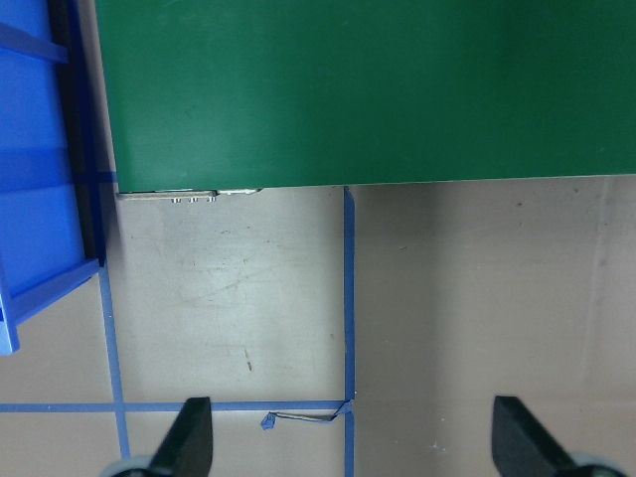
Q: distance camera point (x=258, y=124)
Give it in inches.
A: ~13.9 inches
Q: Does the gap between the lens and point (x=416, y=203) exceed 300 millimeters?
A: yes
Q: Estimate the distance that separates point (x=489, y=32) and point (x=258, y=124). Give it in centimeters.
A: ~18.4 centimeters
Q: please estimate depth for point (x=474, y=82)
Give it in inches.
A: ~13.7 inches
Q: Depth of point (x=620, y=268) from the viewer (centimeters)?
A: ~44.6 centimeters
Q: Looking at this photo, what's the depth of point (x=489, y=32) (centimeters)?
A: ~33.9 centimeters
